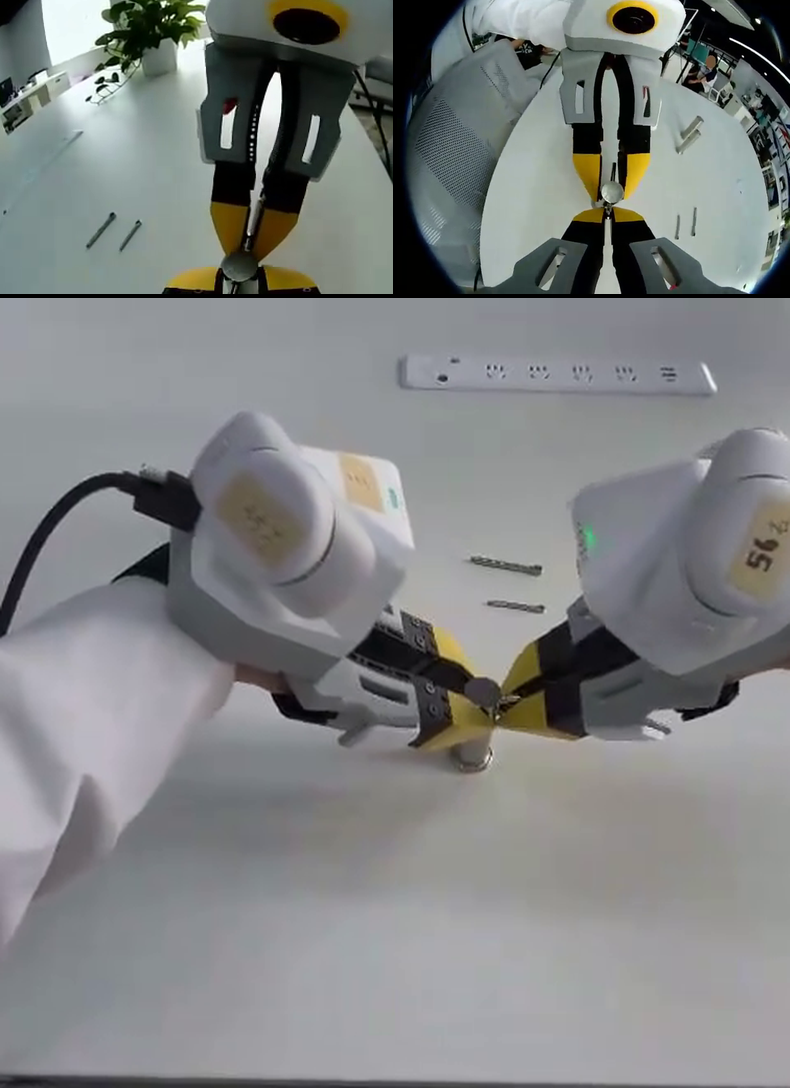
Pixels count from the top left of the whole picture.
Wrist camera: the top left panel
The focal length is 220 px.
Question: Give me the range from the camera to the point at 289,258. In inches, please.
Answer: 6.1 in.

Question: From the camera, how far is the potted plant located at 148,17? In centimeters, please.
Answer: I'd say 65.1 cm.

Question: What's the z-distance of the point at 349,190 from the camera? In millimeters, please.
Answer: It's roughly 201 mm from the lens.

